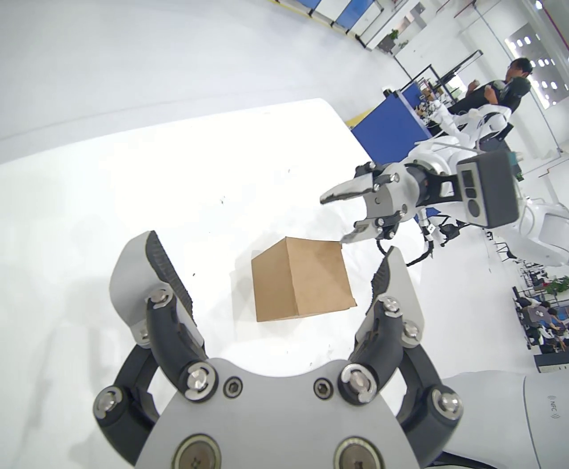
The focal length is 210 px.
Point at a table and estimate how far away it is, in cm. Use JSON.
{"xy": [133, 177], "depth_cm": 23.9}
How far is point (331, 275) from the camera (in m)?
0.245
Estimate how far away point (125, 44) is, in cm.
116.3
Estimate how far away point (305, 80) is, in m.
2.491
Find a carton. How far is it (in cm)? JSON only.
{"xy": [302, 280], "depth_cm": 22.1}
